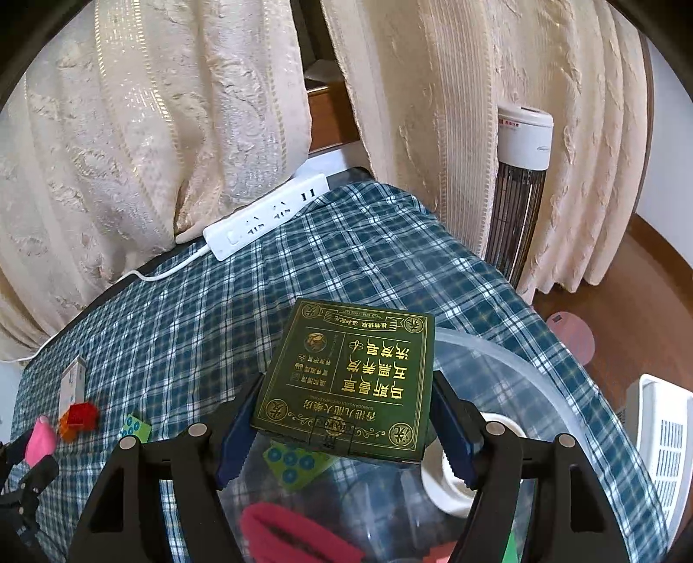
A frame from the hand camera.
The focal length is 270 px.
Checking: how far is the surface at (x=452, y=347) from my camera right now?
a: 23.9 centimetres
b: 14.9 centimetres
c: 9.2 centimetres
b: 14.9 centimetres
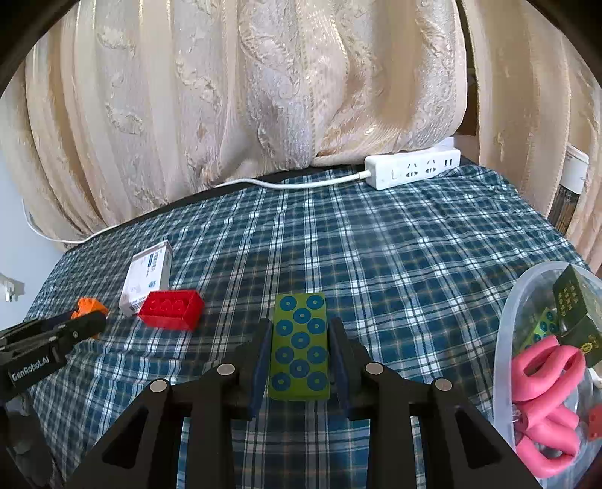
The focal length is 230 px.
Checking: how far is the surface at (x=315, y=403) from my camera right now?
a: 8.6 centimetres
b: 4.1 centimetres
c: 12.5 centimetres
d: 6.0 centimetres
c: 12.5 centimetres
